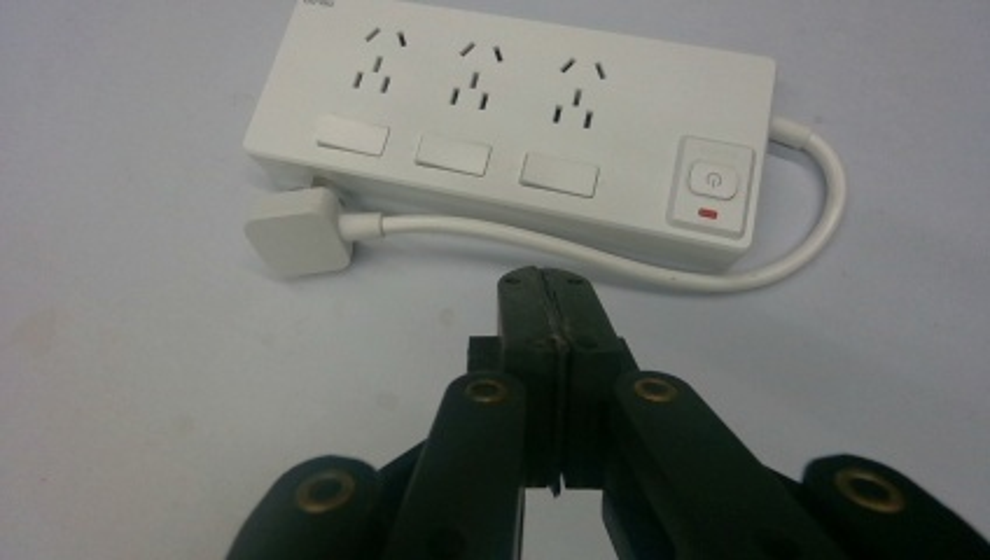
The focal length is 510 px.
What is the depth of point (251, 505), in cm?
20.7
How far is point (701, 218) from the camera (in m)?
0.190
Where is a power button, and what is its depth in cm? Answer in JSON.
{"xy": [713, 180], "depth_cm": 19.3}
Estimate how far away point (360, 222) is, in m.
0.207
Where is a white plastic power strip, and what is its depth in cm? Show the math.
Pixel: (580, 134)
Edges: (248, 137), (767, 137)
Size in the image = 767 - 248 = 519 px
True size ≈ 21.4 cm
Depth = focal length × true size / size in the image = 510 × 21.4 / 519 = 21.0 cm
